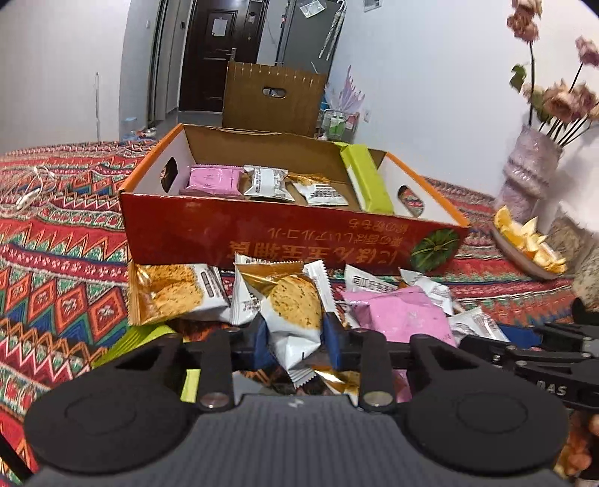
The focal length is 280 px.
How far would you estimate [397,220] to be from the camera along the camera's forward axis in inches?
9.00

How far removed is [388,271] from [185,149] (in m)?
0.307

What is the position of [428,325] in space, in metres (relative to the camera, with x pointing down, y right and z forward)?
(0.048, 0.084, 0.161)

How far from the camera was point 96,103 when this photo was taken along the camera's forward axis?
1.820 meters

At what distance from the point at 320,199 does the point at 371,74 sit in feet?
5.770

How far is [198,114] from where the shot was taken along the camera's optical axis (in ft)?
12.419

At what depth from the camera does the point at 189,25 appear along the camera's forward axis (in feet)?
10.037

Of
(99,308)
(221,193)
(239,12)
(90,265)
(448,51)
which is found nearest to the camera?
(99,308)

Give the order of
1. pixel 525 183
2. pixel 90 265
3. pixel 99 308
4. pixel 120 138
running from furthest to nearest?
pixel 120 138 → pixel 525 183 → pixel 90 265 → pixel 99 308

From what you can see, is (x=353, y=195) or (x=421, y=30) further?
(x=421, y=30)

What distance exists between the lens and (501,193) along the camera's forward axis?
1.826 ft

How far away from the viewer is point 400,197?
1.245ft

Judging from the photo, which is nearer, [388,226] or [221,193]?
[388,226]

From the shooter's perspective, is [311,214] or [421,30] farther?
[421,30]

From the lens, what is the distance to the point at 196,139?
14.43 inches

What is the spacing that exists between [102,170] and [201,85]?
440.9cm

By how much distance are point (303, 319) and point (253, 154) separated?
31.8 cm

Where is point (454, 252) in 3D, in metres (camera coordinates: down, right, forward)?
(0.003, 0.171, 0.271)

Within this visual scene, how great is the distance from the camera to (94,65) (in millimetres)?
1588

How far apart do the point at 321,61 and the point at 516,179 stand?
260.8cm

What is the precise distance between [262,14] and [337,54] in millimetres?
2156

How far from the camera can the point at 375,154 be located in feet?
1.397

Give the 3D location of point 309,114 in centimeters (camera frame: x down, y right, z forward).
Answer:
(-53.6, 4.5, 102.6)
